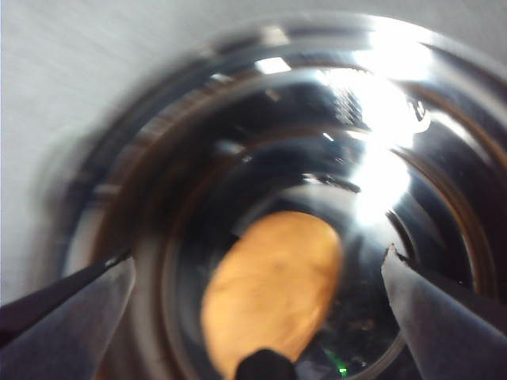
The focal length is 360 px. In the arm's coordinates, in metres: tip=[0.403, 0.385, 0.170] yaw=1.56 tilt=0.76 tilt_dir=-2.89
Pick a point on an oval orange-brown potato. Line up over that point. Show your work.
Oval orange-brown potato: pixel (273, 293)
Going straight down, the gripper lands at: (278, 271)
Error right in the picture ≈ -0.002 m
Error up in the picture ≈ -0.010 m
Picture right, in the arm's axes = (cos(yaw), sin(yaw)) = (cos(1.56), sin(1.56)) = (0.011, 1.000)
Picture up, in the arm's axes = (-sin(yaw), cos(yaw)) = (-1.000, 0.011)
Move = error right * picture right + error up * picture up = -0.002 * (0.011, 1.000) + (-0.010) * (-1.000, 0.011) = (0.010, -0.002) m
New position = tip + move = (0.403, 0.385) + (0.010, -0.002) = (0.413, 0.383) m
Distance to move = sqrt(0.010^2 + (-0.002)^2) = 0.010 m
Lined up before the move (within 0.02 m)? 0.010 < 0.02, so yes
